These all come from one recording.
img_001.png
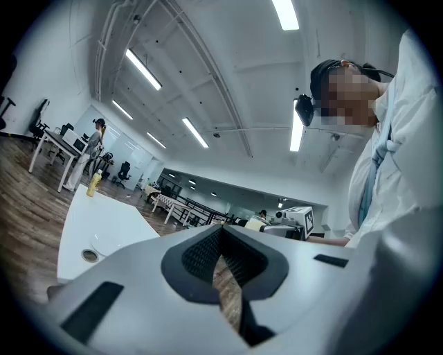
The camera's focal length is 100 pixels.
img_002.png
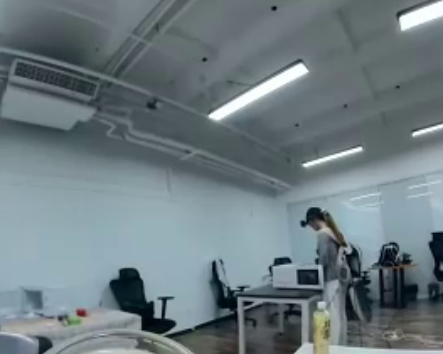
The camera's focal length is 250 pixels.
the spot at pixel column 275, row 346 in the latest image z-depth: 2.69m
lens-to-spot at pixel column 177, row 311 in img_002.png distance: 3.11m
